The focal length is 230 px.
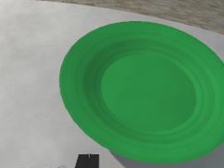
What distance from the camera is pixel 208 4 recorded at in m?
1.60

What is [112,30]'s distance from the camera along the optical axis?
0.23 metres

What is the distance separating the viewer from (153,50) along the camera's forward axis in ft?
0.77

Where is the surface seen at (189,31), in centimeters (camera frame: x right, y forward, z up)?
(9.6, 27.6, 6.6)

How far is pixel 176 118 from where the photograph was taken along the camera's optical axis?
0.614ft

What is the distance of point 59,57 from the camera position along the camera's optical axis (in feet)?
0.75

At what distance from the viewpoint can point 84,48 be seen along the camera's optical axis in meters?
0.21

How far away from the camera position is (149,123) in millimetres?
182

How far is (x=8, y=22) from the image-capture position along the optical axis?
267mm

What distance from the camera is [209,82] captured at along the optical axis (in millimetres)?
207

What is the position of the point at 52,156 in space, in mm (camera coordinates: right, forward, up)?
(-44, 162, -53)

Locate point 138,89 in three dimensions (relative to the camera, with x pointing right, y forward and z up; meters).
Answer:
(0.023, 0.204, -0.005)
